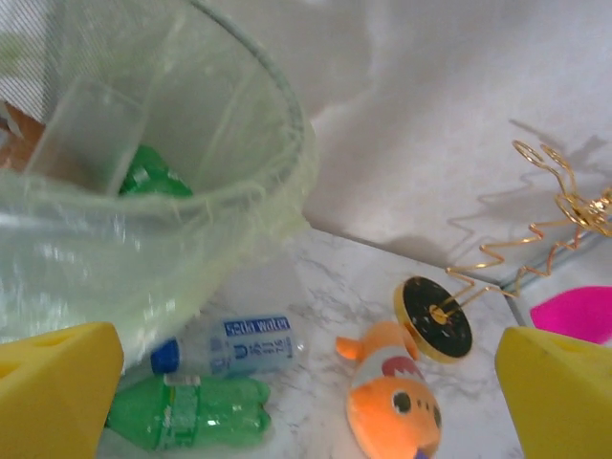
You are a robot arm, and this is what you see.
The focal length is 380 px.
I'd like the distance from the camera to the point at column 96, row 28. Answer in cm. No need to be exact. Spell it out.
thirty centimetres

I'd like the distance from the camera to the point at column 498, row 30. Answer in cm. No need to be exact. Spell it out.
forty-three centimetres

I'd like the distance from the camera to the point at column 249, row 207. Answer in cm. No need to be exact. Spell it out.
seventeen centimetres

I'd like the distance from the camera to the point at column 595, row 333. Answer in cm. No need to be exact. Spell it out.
forty-eight centimetres

